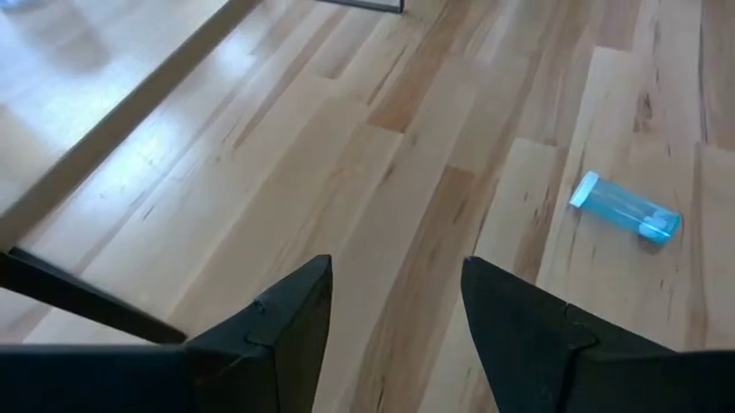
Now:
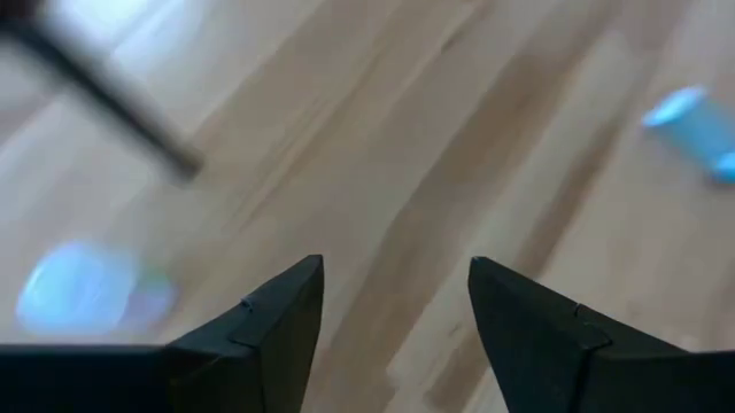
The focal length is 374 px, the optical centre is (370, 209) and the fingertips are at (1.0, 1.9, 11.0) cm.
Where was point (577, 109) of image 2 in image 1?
[509, 200]
